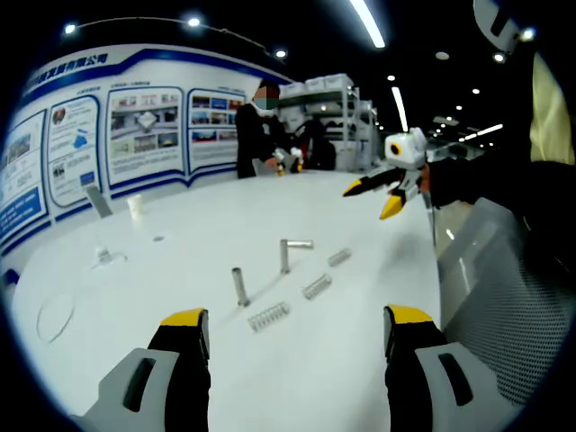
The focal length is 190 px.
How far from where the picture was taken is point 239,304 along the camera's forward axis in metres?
0.234

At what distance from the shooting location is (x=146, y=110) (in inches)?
51.43

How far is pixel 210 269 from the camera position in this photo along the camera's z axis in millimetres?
307

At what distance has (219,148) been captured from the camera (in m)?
2.262

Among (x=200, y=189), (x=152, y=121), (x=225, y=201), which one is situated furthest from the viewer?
(x=152, y=121)

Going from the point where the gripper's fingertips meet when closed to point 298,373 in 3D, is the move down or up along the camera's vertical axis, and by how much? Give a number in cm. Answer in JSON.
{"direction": "down", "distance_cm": 9.0}

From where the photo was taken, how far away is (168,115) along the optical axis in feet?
5.100

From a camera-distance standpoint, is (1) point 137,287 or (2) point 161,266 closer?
(1) point 137,287

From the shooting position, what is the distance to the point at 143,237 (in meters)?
0.415

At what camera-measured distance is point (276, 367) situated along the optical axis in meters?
0.149

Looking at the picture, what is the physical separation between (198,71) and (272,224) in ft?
8.054

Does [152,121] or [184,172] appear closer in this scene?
[152,121]

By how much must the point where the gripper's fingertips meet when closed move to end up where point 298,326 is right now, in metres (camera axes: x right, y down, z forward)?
(0.003, 0.066, 0.087)

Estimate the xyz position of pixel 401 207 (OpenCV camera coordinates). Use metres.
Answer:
(0.175, -0.022, 0.272)

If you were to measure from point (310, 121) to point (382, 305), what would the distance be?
8.560 feet

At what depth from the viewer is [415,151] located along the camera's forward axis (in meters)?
0.286

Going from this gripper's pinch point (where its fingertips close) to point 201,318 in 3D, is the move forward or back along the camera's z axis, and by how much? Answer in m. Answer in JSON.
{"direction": "back", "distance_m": 0.029}

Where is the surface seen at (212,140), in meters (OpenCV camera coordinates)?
(-1.032, -1.035, 2.154)

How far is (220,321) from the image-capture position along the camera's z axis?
0.203 metres

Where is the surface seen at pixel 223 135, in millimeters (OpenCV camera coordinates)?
(-930, -1151, 2263)

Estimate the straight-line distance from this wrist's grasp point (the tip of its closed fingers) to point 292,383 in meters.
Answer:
0.096

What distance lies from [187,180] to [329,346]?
7.686ft

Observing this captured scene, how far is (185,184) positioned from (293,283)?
87.25 inches

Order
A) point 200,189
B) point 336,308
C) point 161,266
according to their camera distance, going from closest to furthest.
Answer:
1. point 336,308
2. point 161,266
3. point 200,189

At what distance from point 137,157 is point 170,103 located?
0.722 meters

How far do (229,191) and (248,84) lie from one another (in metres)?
2.392

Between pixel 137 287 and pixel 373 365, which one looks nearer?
pixel 373 365
